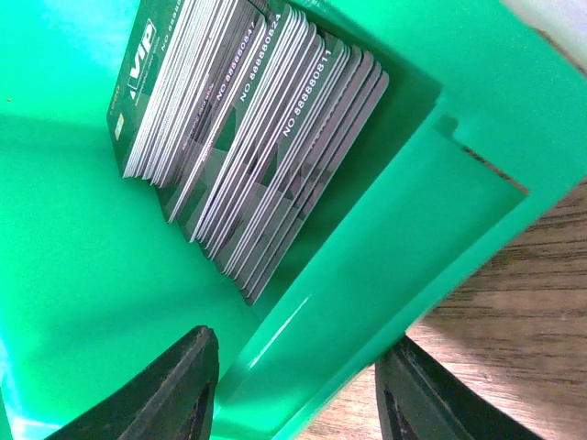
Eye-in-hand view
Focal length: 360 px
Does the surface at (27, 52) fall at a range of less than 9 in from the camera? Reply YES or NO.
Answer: YES
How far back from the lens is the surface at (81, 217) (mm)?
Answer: About 132 mm from the camera.
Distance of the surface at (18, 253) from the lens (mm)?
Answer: The surface at (18, 253) sits about 108 mm away.
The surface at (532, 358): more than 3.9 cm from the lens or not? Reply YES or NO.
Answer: YES
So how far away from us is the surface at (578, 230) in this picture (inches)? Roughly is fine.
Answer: The surface at (578, 230) sits about 3 in away.
